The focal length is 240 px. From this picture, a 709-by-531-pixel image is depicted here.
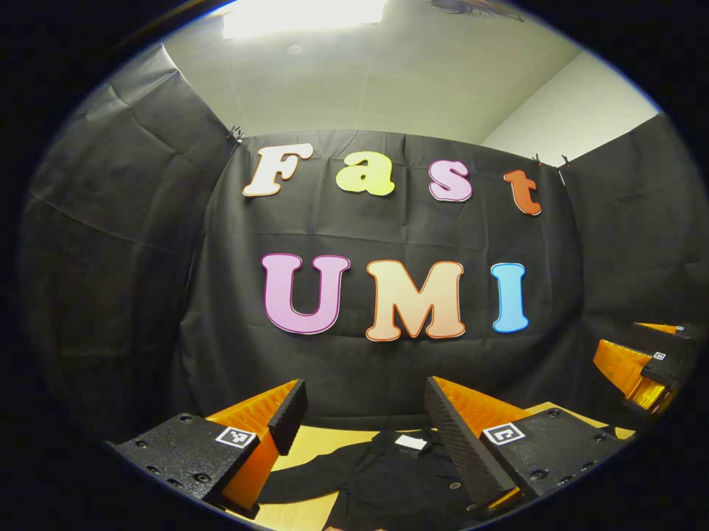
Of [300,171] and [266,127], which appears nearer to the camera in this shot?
[300,171]

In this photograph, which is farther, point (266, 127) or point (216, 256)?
point (266, 127)

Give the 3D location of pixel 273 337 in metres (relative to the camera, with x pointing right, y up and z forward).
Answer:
(-0.270, -0.269, 0.708)

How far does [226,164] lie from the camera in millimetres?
846

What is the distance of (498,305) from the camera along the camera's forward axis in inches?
27.88

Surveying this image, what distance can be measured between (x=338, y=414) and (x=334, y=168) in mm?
1047

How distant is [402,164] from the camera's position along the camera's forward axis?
0.867 metres

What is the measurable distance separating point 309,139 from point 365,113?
1611 mm

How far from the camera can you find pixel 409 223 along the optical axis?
2.567ft

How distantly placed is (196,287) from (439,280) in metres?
0.874

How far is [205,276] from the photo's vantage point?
2.416ft

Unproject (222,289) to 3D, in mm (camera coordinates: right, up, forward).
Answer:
(-468, -95, 731)

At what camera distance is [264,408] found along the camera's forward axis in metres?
0.093

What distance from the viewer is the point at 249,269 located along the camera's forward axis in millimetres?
741

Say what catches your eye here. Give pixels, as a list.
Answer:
- light wooden table [314, 446]
- white neck label [410, 442]
- black shirt [388, 479]

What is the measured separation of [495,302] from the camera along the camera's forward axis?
71.1 centimetres

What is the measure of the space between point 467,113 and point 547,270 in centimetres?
222.9
